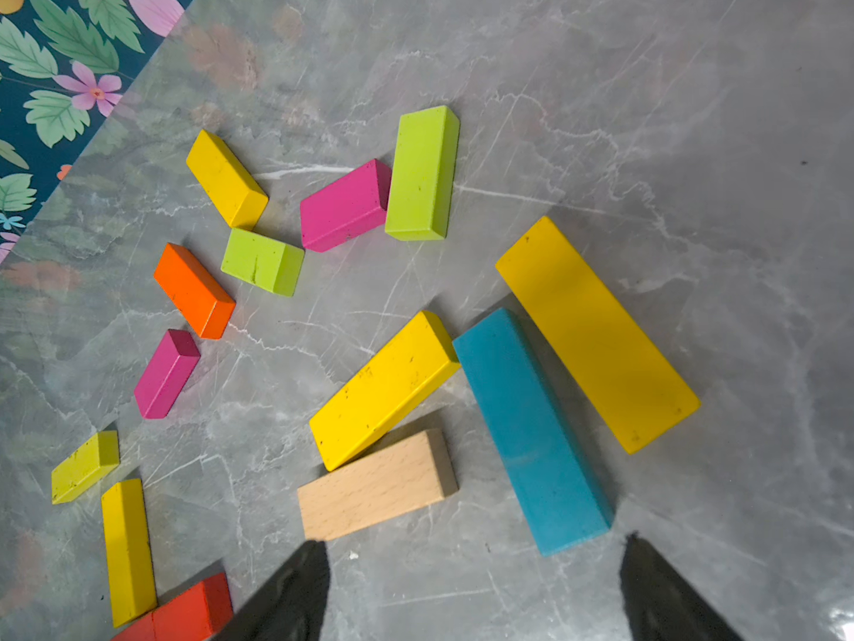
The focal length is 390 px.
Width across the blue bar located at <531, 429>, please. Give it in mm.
29 mm

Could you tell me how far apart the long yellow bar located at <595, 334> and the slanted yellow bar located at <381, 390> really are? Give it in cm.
10.4 cm

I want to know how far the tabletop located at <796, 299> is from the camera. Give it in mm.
134 mm

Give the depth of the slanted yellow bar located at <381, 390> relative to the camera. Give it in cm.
19.7 cm

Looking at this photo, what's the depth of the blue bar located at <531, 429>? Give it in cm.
15.7 cm

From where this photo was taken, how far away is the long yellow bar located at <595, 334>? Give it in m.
0.151 m

